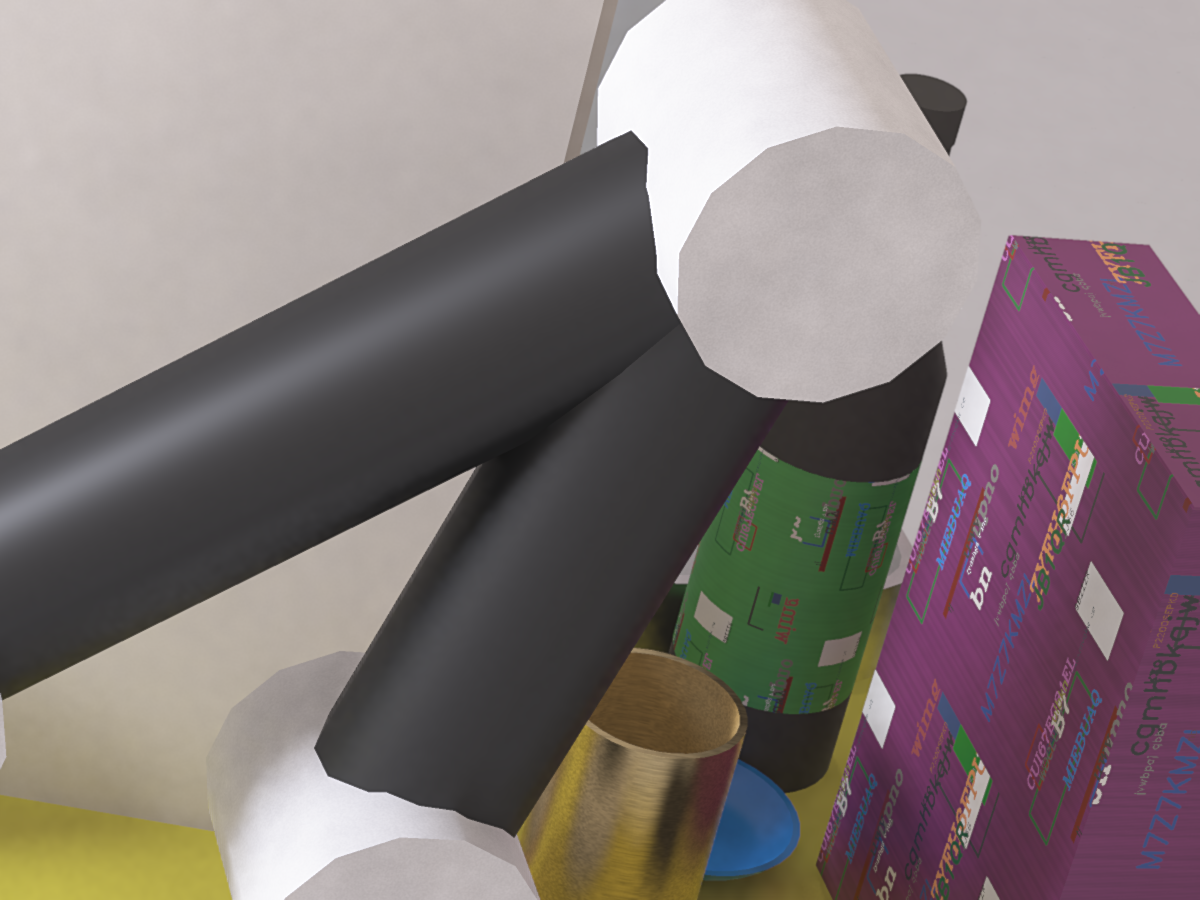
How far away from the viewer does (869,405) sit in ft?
5.634

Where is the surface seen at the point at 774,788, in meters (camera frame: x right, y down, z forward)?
(0.069, 0.135, 1.785)

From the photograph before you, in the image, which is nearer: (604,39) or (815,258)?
(815,258)

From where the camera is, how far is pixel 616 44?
213.1 cm

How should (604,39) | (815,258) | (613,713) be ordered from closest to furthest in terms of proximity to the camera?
(815,258), (604,39), (613,713)

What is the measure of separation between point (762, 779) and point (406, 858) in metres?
0.353

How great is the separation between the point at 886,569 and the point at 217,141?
14.45 inches

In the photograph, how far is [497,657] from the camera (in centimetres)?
145.0

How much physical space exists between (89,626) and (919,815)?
14.81 inches

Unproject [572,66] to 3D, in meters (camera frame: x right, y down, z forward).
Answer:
(-0.009, -0.132, 1.543)

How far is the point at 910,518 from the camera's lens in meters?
3.766

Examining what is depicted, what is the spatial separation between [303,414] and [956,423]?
1.110 ft

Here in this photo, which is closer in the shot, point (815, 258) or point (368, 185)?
point (815, 258)

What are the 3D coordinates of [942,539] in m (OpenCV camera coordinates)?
(0.128, 0.033, 1.673)

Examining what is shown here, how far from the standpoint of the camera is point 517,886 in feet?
4.847

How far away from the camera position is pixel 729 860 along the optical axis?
69.15 inches

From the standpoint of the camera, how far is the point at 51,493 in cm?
143.5

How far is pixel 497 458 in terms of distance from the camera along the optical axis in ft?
4.751

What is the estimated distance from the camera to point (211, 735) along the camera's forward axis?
66.19 inches

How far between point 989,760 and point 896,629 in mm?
99

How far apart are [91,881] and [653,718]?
8.58 inches

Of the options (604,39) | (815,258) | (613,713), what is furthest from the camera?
(613,713)

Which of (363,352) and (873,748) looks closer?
(363,352)
